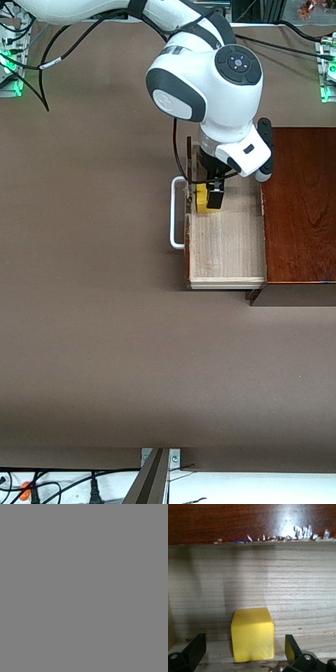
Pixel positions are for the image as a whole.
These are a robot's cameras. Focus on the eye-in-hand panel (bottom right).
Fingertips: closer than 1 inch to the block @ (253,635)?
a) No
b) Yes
b)
